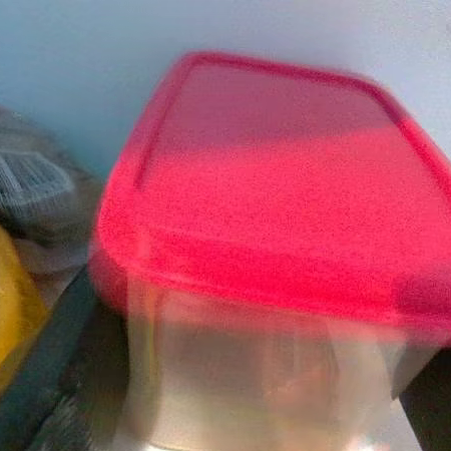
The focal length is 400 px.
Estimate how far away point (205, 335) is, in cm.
6.4
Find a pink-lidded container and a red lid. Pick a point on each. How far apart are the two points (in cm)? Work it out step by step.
Pink-lidded container: pixel (293, 248), depth ≈ 6.2 cm
Red lid: pixel (273, 184), depth ≈ 7.3 cm
Offset in the image plane ≈ 1.1 cm
Depth offset = 7.3 − 6.2 = 1.1 cm
Straight-line distance = √(offset in the image plane² + depth offset²) = √(1.1² + 1.1²) = 1.6 cm
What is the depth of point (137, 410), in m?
0.084
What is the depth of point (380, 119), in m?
0.102
